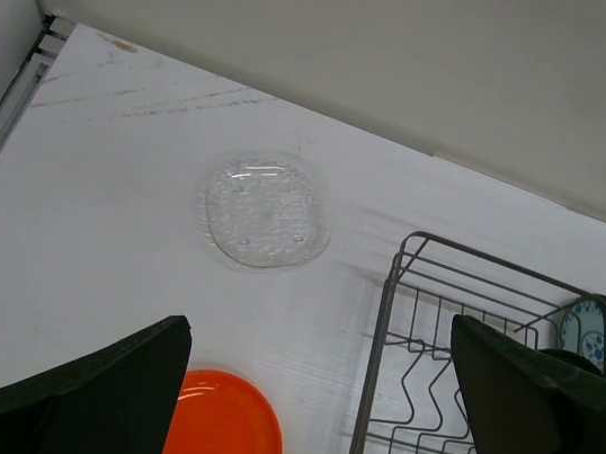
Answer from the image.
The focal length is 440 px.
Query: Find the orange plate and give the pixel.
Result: 213,453
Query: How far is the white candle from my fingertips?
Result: I can't find the white candle in this picture.
